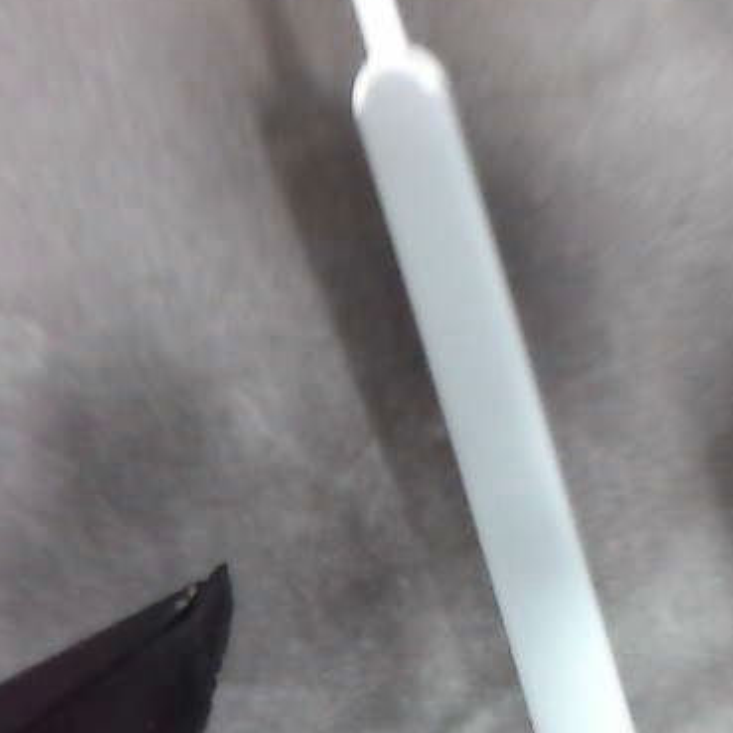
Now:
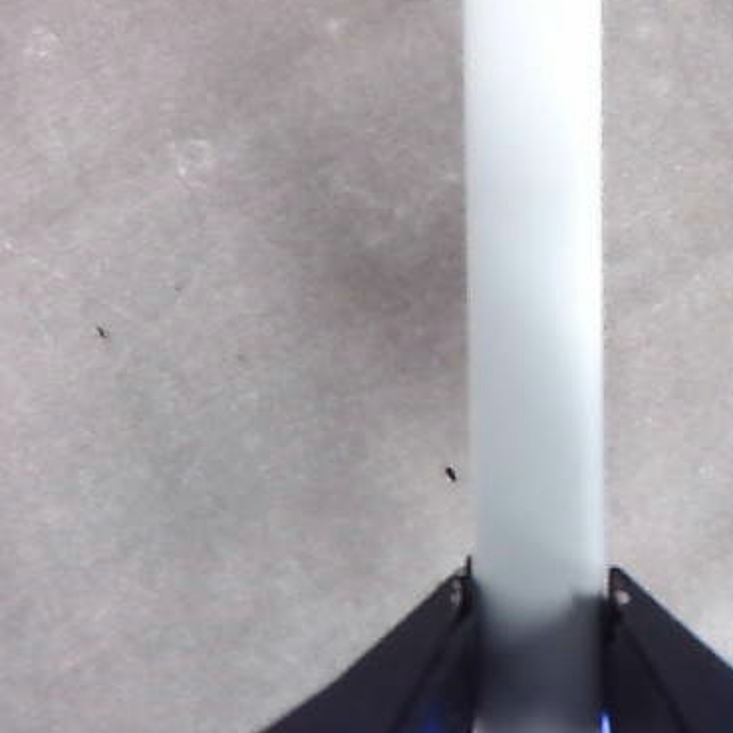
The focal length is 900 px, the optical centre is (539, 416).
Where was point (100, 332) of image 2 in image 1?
out of view
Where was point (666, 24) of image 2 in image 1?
out of view
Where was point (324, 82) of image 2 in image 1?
[262, 240]
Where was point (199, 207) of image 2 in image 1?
[18, 428]
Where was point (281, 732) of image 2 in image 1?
on the gripper
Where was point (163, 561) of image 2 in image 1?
out of view
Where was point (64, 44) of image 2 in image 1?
out of view
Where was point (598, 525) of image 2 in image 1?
moved
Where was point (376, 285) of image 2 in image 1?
[292, 602]
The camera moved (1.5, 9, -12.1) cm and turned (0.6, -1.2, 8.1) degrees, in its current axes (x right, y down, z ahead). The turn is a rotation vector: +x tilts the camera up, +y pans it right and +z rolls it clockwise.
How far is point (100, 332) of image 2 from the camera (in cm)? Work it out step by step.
In image 1: out of view, so can't triangulate
Estimated depth ≈ 29.9 cm
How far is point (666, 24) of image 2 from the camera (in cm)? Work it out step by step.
In image 1: out of view, so can't triangulate
Estimated depth ≈ 32.8 cm
